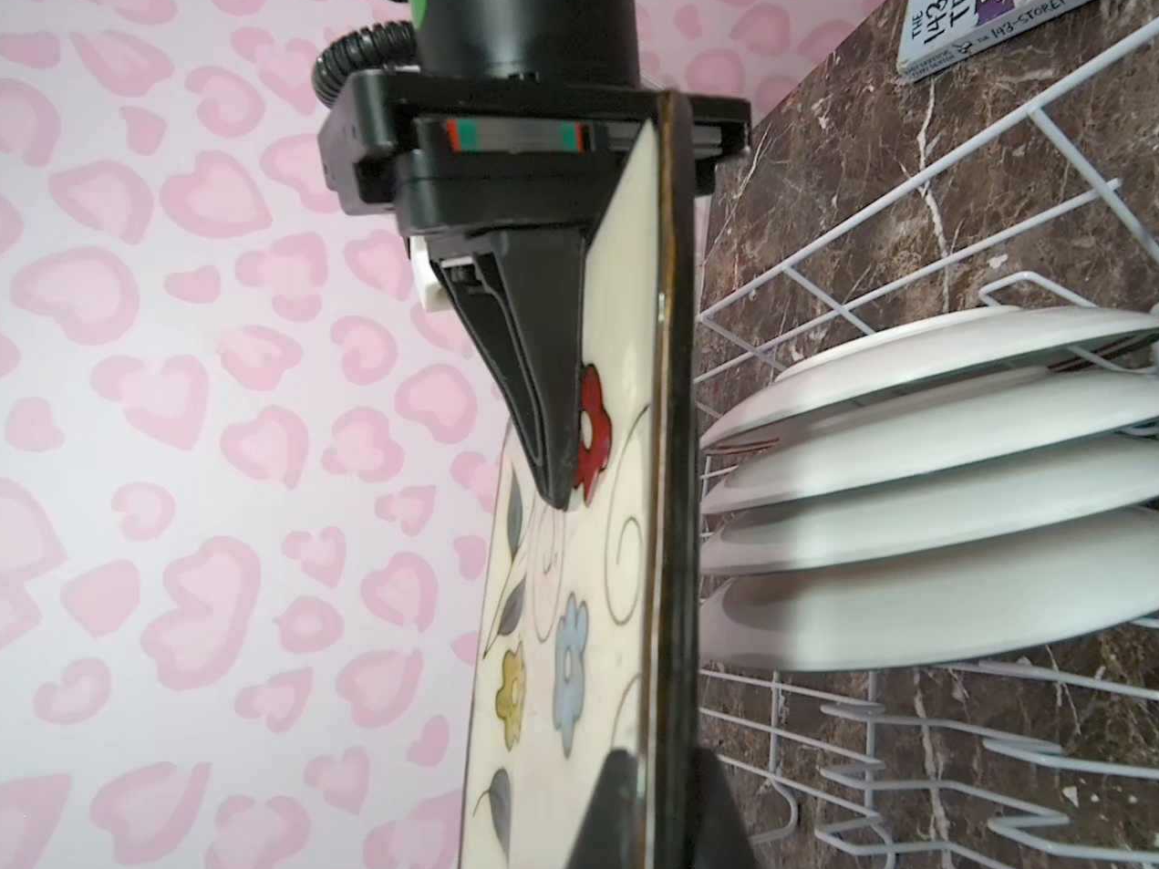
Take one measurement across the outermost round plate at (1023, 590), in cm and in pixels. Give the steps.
True size ~ 3.1 cm
Edge pixels: (953, 547), (973, 657)
Apparent size = sqrt((973 - 953)**2 + (657 - 547)**2) = 112 px
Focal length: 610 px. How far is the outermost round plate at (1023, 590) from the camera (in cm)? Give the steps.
Distance = focal length * true size / apparent size = 610 * 3.1 / 112 = 16.9 cm
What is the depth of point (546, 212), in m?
0.137
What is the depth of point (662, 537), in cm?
8.5
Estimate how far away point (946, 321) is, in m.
0.232
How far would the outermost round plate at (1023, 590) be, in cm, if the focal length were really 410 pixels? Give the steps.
Distance = focal length * true size / apparent size = 410 * 3.1 / 112 = 11.3 cm
